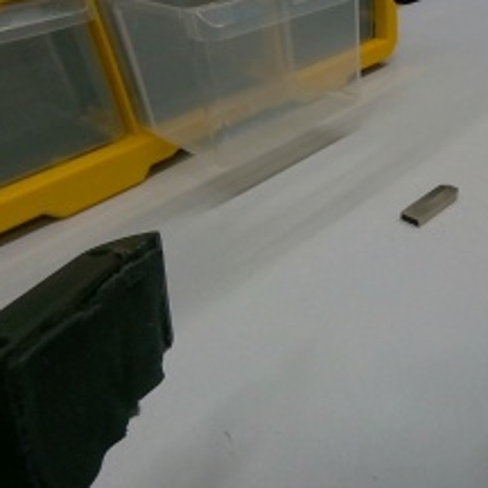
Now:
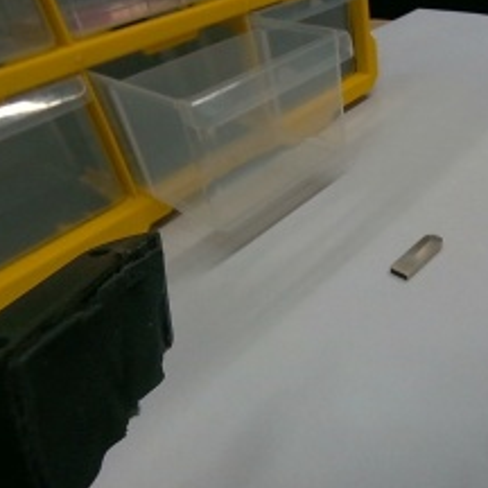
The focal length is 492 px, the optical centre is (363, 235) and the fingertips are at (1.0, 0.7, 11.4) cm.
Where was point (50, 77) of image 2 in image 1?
out of view
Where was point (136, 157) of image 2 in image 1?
[139, 89]
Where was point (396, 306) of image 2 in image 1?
[405, 253]
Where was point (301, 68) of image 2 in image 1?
out of view
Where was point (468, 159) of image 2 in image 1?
out of view
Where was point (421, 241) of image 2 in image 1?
[436, 190]
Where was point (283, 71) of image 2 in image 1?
out of view
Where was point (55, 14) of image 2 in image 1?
out of view
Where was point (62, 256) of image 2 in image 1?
[54, 187]
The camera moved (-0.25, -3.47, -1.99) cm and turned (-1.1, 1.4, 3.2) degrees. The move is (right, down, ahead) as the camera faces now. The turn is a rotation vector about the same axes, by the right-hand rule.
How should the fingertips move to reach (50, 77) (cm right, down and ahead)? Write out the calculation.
Same point in image 1: out of view, so can't triangulate
Estimated depth: about 25.3 cm
Right of the camera: about -16.3 cm
Down from the camera: about -8.2 cm
Offset = (right, down, depth) - fingertips = (-16.3, -8.2, 25.3) - (1.0, 0.7, 11.4) = (-17.3, -8.9, 13.9) cm
Is that point where the fingertips would close? no
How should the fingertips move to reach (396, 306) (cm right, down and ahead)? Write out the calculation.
Same point in image 1: (405, 253)
Lens distortion: small
With the camera's turn undone = (405, 253) rotated by (1.1, -1.4, -3.2) degrees = (394, 241)
Disparity in y = 241 - 306 = -65 px
Pixels from centre = 241 - 235 = 6 px
Depth = (focal length * move down - pixels from centre * move ahead) / disparity = (492 * (-3.47) - 6 * (-1.99)) / (-65) = (-1707.24 - (-11.94)) / (-65) = -1695.3 / (-65) = 26.1 cm
Right of the camera = (x - centre x) * depth / focal length = (396 - 363) * 26.1 / 492 = 1.8 cm
Down from the camera = (y - centre y) * depth / focal length = (306 - 235) * 26.1 / 492 = 3.8 cm
Offset = (right, down, depth) - fingertips = (1.8, 3.8, 26.1) - (1.0, 0.7, 11.4) = (0.8, 3.1, 14.7) cm
Is that point where the fingertips would close? no
